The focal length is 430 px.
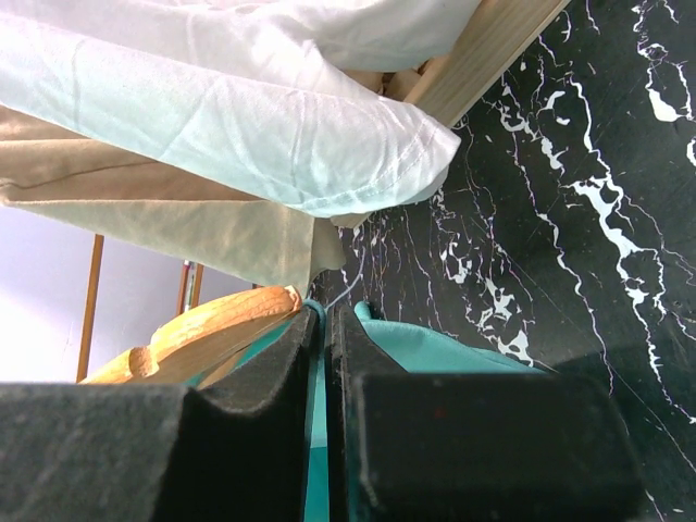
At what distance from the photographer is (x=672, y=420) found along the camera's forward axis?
8.74 inches

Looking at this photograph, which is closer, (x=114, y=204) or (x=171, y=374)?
(x=171, y=374)

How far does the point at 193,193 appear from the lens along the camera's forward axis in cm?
29.3

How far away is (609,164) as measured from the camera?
26.7cm

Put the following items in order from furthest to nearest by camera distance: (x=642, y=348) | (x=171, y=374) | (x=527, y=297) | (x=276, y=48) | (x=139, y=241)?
(x=527, y=297) > (x=139, y=241) > (x=642, y=348) > (x=276, y=48) > (x=171, y=374)

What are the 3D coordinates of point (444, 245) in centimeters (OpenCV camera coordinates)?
(8.8, -1.8, 39.5)

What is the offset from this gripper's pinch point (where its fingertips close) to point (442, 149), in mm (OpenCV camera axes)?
(54, -74, 62)

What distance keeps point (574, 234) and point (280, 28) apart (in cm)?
22.0

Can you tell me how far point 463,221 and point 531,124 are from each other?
0.309 feet

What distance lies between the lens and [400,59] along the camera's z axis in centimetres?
27.8

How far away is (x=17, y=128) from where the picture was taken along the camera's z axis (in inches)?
10.75

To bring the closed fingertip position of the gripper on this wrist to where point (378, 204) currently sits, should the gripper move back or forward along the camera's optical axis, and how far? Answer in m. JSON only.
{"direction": "forward", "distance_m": 0.080}

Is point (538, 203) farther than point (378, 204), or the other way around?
point (538, 203)

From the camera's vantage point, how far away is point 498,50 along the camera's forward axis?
0.335 m

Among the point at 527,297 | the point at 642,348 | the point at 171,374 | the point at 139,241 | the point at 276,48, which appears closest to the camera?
the point at 171,374

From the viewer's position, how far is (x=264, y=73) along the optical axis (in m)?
0.210

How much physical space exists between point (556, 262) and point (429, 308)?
0.137 metres

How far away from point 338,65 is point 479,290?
205 mm

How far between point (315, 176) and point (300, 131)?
29 mm

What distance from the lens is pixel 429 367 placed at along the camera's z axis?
183 millimetres

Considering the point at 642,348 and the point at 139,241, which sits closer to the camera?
the point at 642,348

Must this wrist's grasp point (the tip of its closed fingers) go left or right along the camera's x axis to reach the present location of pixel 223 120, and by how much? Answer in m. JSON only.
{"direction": "left", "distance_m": 0.045}

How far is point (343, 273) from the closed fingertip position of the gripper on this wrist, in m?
0.412

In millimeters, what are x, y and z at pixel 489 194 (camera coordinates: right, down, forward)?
(116, -58, 352)

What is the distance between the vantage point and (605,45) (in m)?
0.278

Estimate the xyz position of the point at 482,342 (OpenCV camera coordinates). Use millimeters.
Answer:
(107, 62, 341)

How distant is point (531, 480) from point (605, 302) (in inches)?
10.67
